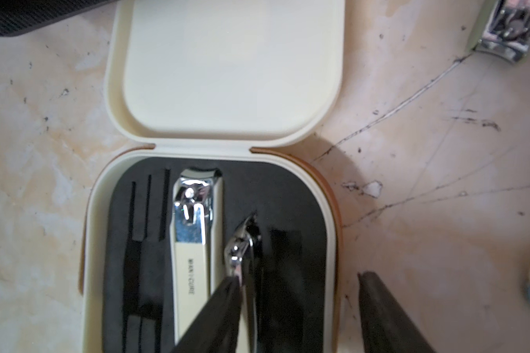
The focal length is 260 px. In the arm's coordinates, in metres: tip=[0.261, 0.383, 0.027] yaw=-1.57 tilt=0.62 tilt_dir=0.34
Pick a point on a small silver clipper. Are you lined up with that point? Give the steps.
Small silver clipper: pixel (244, 254)
Going straight down, the gripper lands at: (295, 299)
Offset right in the picture ~ -0.020 m
Offset up in the picture ~ 0.014 m
Picture right, in the arm's axes = (cos(yaw), sin(yaw)) = (cos(-1.57), sin(-1.57)) = (0.001, -1.000)
Picture up, in the arm's axes = (-sin(yaw), cos(yaw)) = (1.000, 0.001)
Move = offset right * picture right + offset up * picture up = -0.020 * (0.001, -1.000) + 0.014 * (1.000, 0.001) = (0.014, 0.020) m
New position = tip + move = (0.261, 0.383) + (0.014, 0.020) = (0.275, 0.403) m
Distance to move = sqrt(0.014**2 + 0.020**2) = 0.024 m
Lined up (within 0.02 m)? 0.024 >= 0.02, so no
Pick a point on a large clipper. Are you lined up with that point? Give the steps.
Large clipper: pixel (195, 237)
Going straight down, the gripper lands at: (295, 299)
Offset right in the picture ~ -0.039 m
Offset up in the picture ~ 0.019 m
Picture right, in the arm's axes = (cos(yaw), sin(yaw)) = (cos(-1.57), sin(-1.57)) = (0.001, -1.000)
Picture up, in the arm's axes = (-sin(yaw), cos(yaw)) = (1.000, 0.001)
Move = offset right * picture right + offset up * picture up = -0.039 * (0.001, -1.000) + 0.019 * (1.000, 0.001) = (0.019, 0.039) m
New position = tip + move = (0.261, 0.383) + (0.019, 0.039) = (0.280, 0.422) m
Distance to move = sqrt(0.019**2 + 0.039**2) = 0.043 m
Lined up (within 0.02 m)? 0.043 >= 0.02, so no
